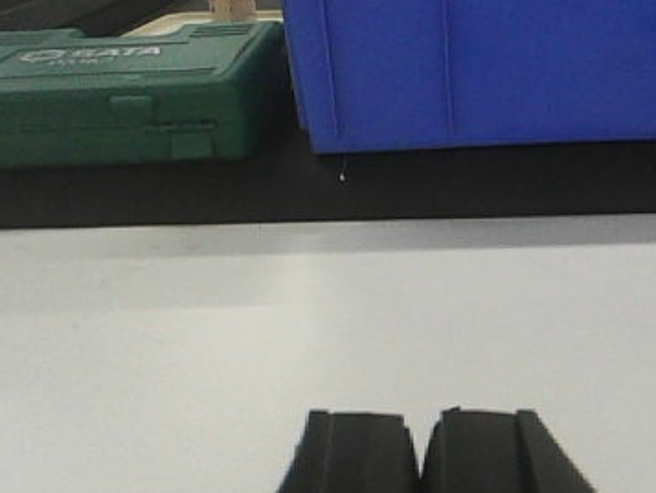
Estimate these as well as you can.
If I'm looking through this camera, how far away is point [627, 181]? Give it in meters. I'd estimate 0.733 m.
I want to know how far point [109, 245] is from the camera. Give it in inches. Around 30.4 in.
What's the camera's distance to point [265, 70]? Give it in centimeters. It's 88.6 cm away.
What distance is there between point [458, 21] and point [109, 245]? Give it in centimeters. It's about 34.0 cm.
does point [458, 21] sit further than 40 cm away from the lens yep
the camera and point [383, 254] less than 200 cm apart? yep
